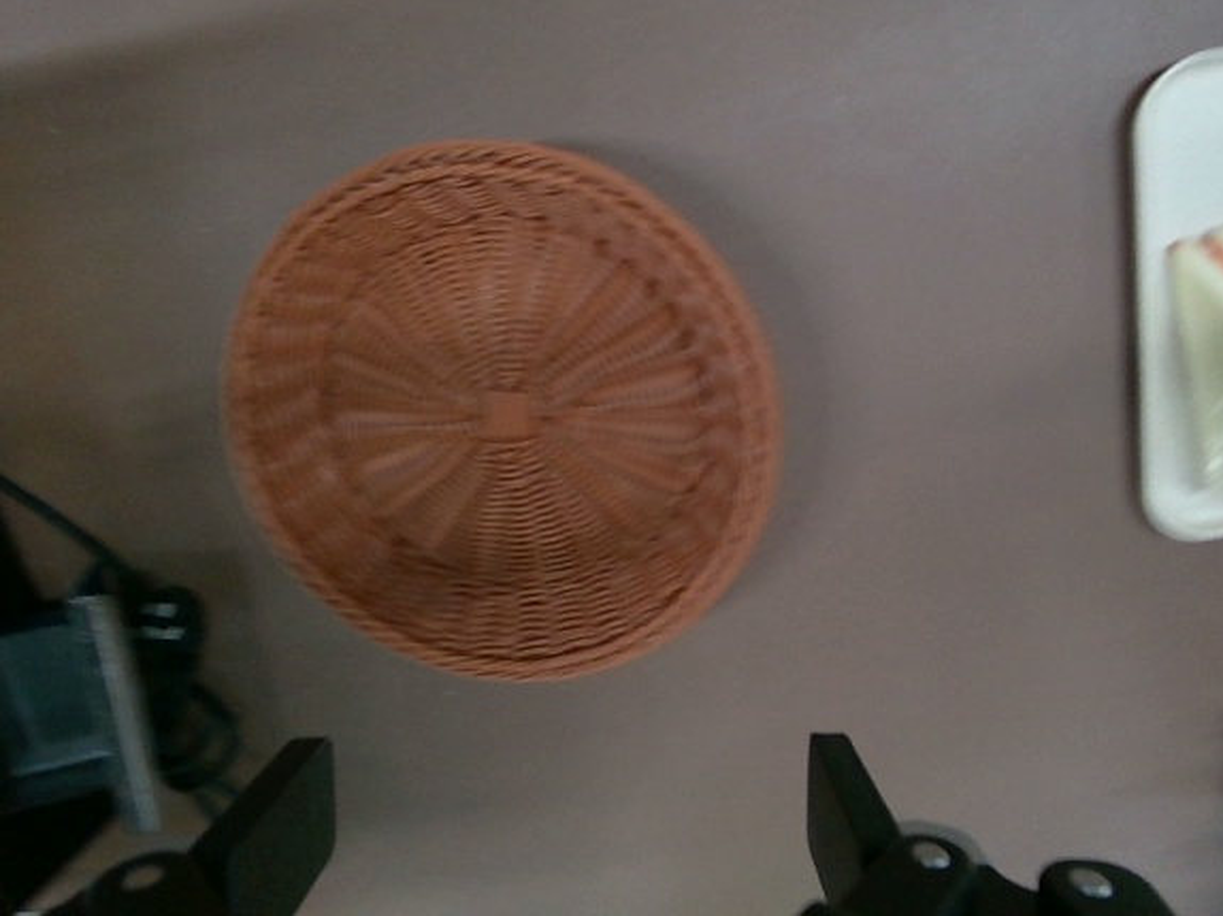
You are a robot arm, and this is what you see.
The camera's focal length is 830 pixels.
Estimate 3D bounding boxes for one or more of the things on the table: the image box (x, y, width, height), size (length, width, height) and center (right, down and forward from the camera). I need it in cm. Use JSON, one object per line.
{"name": "brown wicker basket", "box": [228, 143, 552, 537], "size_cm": [28.1, 28.1, 5.8], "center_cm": [-5.4, -2.1, 46.2]}

